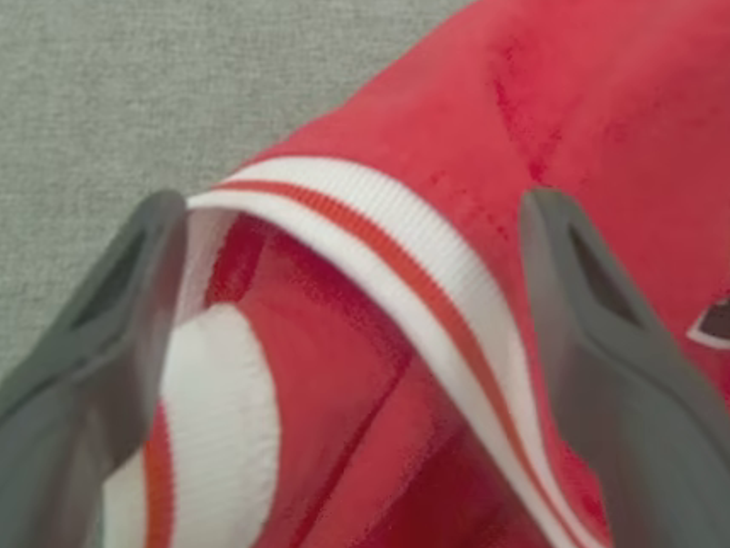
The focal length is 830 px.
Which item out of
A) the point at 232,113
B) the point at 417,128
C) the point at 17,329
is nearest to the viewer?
the point at 417,128

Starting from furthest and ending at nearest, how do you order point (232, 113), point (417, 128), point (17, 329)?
point (232, 113) → point (17, 329) → point (417, 128)

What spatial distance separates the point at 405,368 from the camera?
4.58 inches

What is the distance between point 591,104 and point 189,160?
0.285ft

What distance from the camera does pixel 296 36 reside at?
0.210 meters

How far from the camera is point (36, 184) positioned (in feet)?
0.549

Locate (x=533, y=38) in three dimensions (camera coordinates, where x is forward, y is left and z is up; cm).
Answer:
(14.5, -3.0, 4.3)

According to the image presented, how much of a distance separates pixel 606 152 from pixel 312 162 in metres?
0.050

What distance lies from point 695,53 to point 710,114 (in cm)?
1.1

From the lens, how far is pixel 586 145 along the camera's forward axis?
133 millimetres

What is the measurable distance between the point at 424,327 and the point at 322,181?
26mm

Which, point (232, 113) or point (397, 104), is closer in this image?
point (397, 104)

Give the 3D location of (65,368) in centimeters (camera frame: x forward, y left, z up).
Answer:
(7.9, 2.9, -0.9)

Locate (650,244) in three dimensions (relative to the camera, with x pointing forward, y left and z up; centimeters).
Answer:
(14.0, -4.9, 0.5)

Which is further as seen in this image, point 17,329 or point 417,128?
point 17,329

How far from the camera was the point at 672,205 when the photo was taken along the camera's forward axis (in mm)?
142

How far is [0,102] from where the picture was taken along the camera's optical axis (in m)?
0.180

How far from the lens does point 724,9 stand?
14.0cm

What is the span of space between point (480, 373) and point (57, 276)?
8.7 centimetres

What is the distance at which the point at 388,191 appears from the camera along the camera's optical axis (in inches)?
4.67

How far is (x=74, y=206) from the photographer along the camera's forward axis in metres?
0.166

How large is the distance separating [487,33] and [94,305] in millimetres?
88

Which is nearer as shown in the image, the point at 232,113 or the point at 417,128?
the point at 417,128
